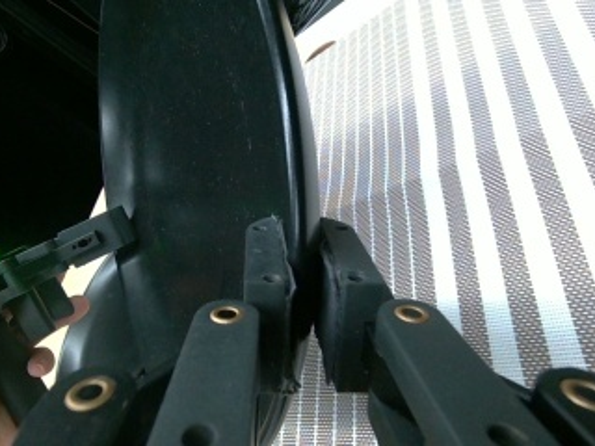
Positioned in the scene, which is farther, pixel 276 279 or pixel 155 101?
pixel 155 101

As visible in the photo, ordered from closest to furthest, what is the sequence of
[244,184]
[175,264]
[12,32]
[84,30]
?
1. [244,184]
2. [175,264]
3. [12,32]
4. [84,30]

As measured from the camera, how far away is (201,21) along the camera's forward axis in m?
0.16

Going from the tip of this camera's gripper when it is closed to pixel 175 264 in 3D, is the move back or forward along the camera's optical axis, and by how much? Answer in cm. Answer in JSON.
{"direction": "forward", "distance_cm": 9.5}

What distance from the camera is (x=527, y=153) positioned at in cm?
23.3

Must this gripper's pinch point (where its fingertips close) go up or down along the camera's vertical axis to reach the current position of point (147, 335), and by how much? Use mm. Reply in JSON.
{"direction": "down", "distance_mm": 56}

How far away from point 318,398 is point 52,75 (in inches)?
74.18

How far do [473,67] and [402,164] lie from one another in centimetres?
8.1

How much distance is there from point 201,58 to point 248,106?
46mm

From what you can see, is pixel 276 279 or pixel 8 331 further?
pixel 8 331

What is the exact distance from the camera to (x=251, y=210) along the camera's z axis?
0.484 ft

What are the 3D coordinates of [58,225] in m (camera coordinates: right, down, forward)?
(-0.973, 0.011, 1.554)

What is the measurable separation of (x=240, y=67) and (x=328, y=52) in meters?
0.32

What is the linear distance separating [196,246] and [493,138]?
0.19 metres

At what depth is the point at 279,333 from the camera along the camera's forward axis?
78 mm

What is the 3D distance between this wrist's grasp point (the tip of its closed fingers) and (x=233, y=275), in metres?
0.06

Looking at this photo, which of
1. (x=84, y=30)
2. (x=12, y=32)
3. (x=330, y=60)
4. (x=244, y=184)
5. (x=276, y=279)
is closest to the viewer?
(x=276, y=279)

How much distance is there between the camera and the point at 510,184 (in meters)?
0.23

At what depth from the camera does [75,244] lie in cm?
22.1

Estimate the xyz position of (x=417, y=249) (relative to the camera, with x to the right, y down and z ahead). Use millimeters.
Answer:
(71, 16, 250)

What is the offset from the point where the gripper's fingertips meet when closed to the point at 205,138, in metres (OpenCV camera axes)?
(-0.040, -0.046, 0.066)

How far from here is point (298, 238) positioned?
3.51 inches

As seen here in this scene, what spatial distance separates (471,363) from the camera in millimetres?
61

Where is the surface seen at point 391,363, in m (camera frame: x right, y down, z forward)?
(0.015, 0.023, 0.067)

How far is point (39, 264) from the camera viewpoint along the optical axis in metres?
0.21

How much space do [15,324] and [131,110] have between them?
14.2 centimetres

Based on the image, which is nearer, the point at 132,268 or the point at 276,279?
the point at 276,279
